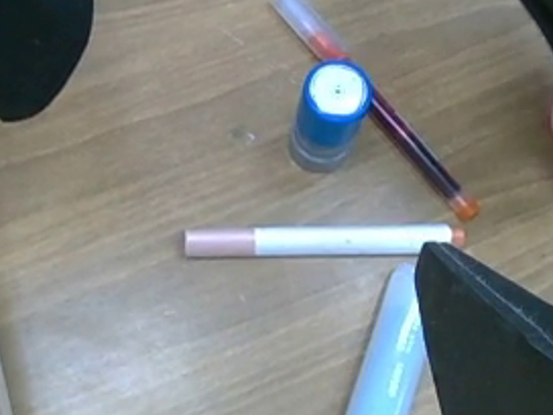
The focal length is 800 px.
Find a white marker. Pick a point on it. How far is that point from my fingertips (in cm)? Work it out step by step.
Where the fingertips would meet: at (190, 261), depth ≈ 14.9 cm
White marker: at (297, 241), depth ≈ 34.9 cm
Forward = object depth − fingertip depth = 34.9 − 14.9 = 20.0 cm
Right of the fingertips ≈ 3.8 cm
Down from the fingertips ≈ 1.6 cm
Distance = √(forward² + right² + down²) = √(20.0² + 3.8² + 1.6²) = 20.4 cm
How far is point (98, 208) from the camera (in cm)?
36.0
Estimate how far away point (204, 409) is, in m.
0.331
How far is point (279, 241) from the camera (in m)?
0.349
